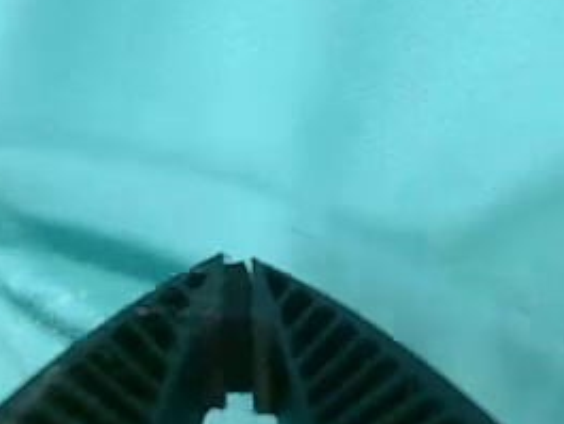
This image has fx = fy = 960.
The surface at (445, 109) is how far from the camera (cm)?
Approximately 14.5 cm.
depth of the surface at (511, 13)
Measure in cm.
Approximately 14.1 cm.
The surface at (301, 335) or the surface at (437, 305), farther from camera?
The surface at (437, 305).
